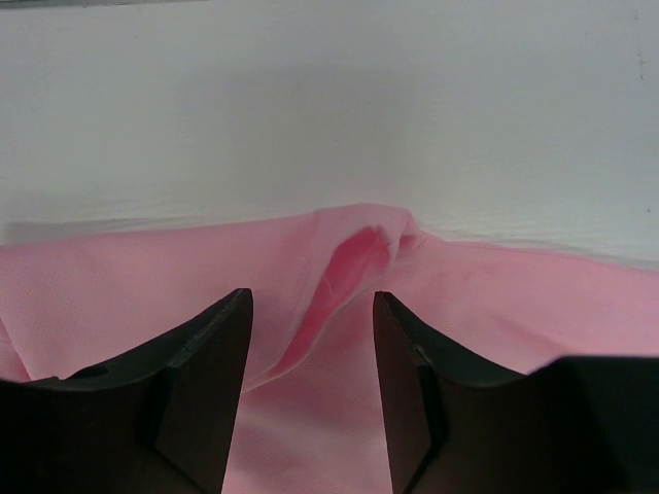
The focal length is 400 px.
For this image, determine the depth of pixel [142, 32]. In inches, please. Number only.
6.7
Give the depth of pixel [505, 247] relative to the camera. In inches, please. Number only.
7.1
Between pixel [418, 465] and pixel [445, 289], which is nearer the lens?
pixel [418, 465]
